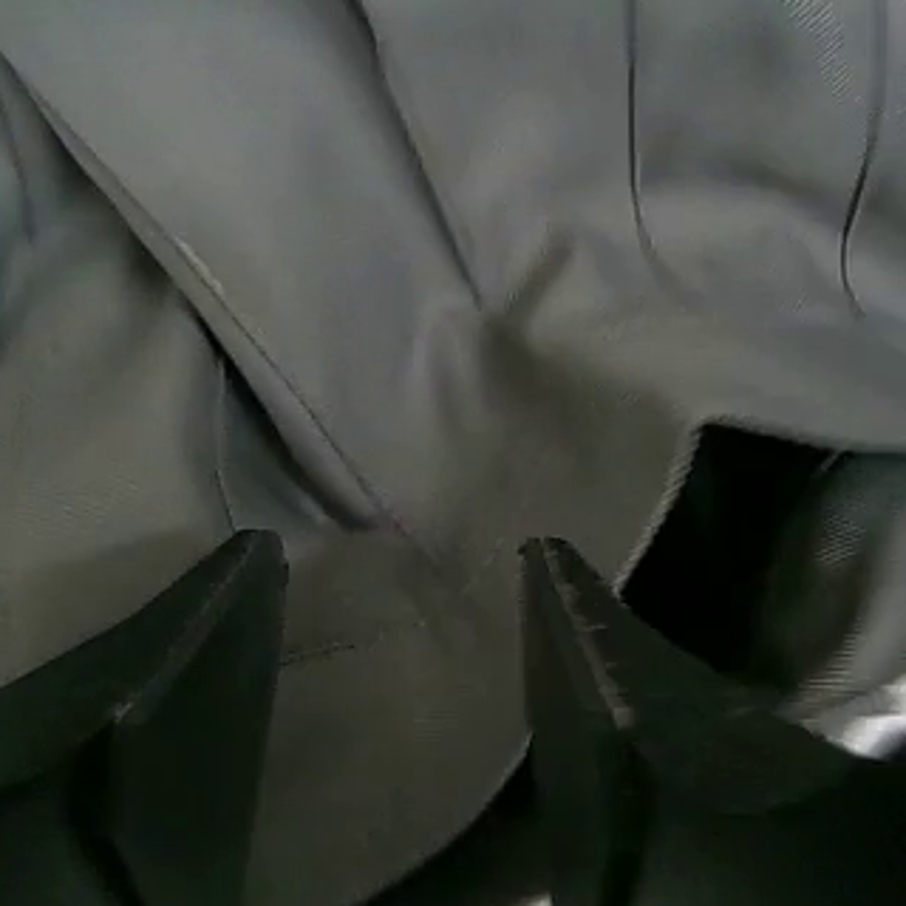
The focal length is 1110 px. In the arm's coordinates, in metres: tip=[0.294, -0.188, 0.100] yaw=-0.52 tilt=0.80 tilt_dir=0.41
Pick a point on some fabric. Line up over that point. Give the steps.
Fabric: at (494, 120)
Where the gripper would land: (227, 438)
Error right in the picture ≈ 0.059 m
Error up in the picture ≈ 0.057 m
Picture right, in the arm's axes = (cos(yaw), sin(yaw)) = (cos(-0.52), sin(-0.52)) = (0.868, -0.497)
Picture up, in the arm's axes = (-sin(yaw), cos(yaw)) = (0.497, 0.868)
Move = error right · picture right + error up · picture up = 0.059 · (0.868, -0.497) + 0.057 · (0.497, 0.868) = (0.080, 0.020) m
Goal = tip + move = (0.294, -0.188) + (0.080, 0.020) = (0.374, -0.168) m
Distance to move = √(0.080² + 0.020²) = 0.082 m
Lined up already (within 0.02 m)? 0.082 ≥ 0.02, so no
